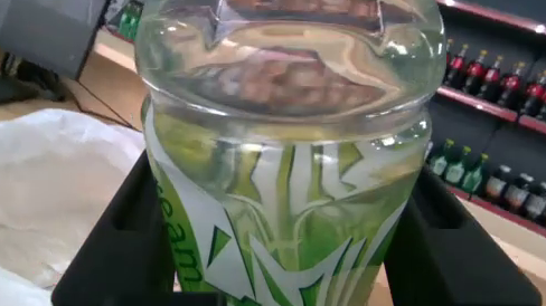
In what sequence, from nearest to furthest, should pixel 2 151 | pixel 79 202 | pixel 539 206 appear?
pixel 2 151, pixel 79 202, pixel 539 206

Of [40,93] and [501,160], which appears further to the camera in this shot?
[501,160]

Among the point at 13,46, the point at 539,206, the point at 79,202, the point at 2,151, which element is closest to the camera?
the point at 2,151

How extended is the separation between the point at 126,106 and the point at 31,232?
1.352 feet

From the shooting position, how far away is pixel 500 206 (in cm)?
171.3

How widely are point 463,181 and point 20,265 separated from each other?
5.944ft

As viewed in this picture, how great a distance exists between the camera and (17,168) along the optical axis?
0.375 metres

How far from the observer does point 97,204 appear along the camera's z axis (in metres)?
0.465

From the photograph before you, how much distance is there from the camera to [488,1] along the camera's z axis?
188.7 cm

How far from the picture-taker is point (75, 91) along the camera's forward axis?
790 mm

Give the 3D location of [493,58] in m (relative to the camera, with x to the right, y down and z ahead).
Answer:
(1.083, -0.468, 1.829)

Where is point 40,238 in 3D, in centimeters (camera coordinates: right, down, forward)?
(-25.9, 9.6, 39.0)

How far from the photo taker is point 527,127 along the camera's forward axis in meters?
1.785

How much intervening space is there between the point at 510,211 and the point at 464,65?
713 mm

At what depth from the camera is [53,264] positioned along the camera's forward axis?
14.50 inches

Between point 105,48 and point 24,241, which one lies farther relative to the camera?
point 105,48

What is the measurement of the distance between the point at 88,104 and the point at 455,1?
5.556 feet

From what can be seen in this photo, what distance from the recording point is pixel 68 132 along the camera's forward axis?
1.294 feet

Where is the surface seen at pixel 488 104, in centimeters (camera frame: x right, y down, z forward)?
(99.2, -22.8, 173.1)

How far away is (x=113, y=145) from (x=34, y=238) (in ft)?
0.431

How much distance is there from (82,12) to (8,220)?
402 millimetres

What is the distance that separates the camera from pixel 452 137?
1931 mm
